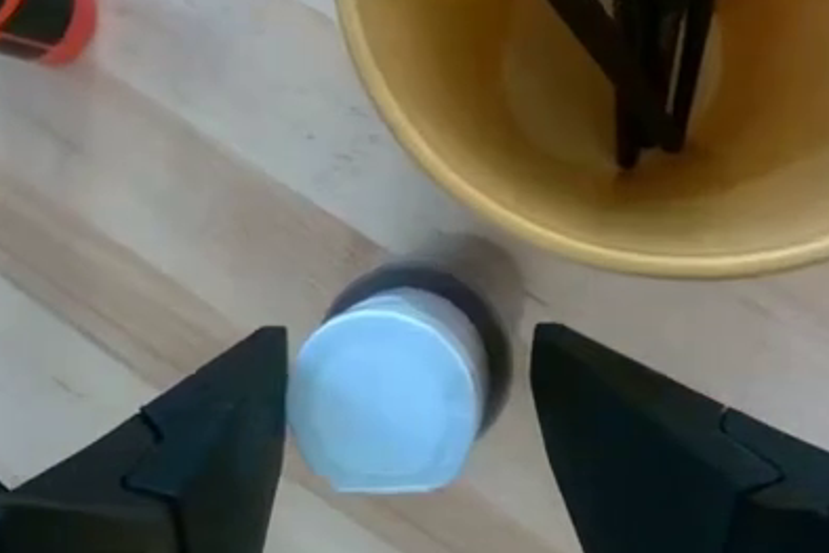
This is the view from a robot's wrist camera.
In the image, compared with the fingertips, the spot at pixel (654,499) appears lower.
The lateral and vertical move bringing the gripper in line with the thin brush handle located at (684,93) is 0.057 m right and 0.035 m up.
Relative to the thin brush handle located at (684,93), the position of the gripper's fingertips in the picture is lower.
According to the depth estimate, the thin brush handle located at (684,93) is 0.142 m from the camera.
